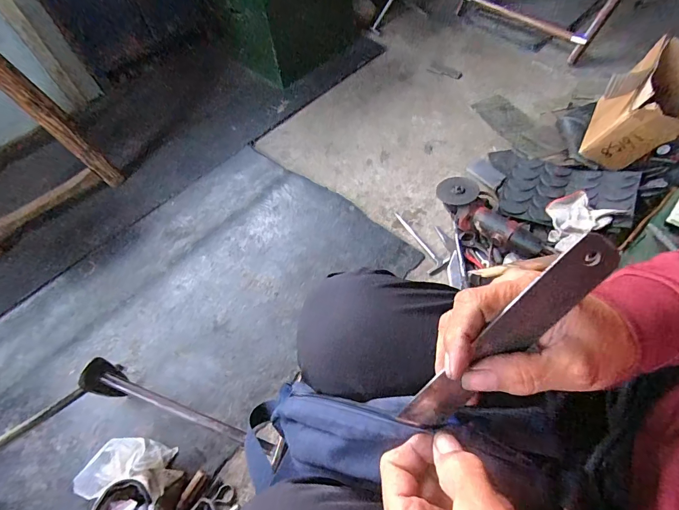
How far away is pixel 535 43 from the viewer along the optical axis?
3.628 feet

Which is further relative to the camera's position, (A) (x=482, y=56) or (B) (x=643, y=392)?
(A) (x=482, y=56)

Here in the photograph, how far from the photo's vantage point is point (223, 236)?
2.993ft

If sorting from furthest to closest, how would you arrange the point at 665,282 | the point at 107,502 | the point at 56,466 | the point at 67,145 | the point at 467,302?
1. the point at 67,145
2. the point at 56,466
3. the point at 107,502
4. the point at 665,282
5. the point at 467,302

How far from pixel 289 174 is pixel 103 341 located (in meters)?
0.582

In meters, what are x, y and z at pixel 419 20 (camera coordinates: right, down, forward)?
(0.241, -0.703, 1.114)

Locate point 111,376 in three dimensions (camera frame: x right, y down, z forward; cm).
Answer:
(-38.1, 20.3, 62.1)

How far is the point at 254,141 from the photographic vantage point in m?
1.062

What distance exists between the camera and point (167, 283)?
2.784 feet

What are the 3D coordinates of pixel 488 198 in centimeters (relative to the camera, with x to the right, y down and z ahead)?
(36.5, -13.9, 91.3)

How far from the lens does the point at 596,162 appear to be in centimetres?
84.1

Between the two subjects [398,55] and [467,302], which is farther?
[398,55]

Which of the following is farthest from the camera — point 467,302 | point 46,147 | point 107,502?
point 46,147

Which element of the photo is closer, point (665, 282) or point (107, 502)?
point (665, 282)

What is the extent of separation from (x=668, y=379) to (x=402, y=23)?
1.135 metres

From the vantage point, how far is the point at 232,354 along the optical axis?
2.456 ft

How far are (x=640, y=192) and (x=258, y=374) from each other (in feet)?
2.741

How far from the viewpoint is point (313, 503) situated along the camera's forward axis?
0.949 feet

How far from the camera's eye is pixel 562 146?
0.902 meters

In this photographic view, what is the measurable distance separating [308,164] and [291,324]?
0.470m

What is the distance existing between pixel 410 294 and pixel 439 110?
35.23 inches

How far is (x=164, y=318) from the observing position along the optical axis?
31.57 inches

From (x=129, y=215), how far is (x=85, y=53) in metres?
0.487
